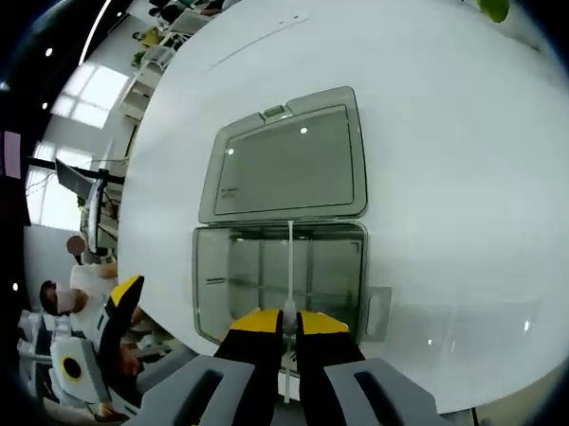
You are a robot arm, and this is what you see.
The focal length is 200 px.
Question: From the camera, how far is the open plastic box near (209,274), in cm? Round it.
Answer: Roughly 20 cm.

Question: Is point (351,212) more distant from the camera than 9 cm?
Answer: Yes

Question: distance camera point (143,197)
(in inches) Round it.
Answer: Around 16 in.

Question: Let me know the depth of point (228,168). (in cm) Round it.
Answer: 21 cm or so.

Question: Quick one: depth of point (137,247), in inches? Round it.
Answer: Roughly 16 in.

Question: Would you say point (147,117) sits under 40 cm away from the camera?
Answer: No

